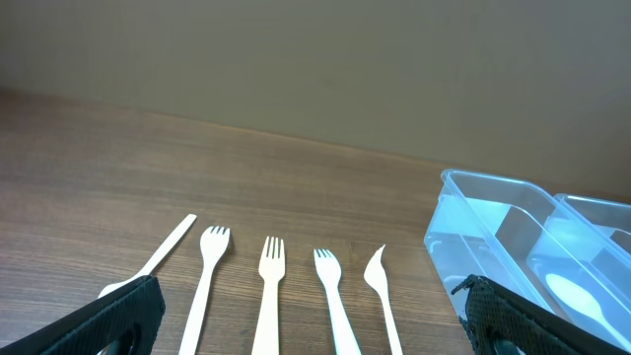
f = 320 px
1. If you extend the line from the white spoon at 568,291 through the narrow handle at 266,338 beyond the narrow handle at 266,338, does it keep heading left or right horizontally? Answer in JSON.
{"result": "left"}
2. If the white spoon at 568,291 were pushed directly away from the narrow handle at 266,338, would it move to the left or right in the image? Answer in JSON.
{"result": "right"}
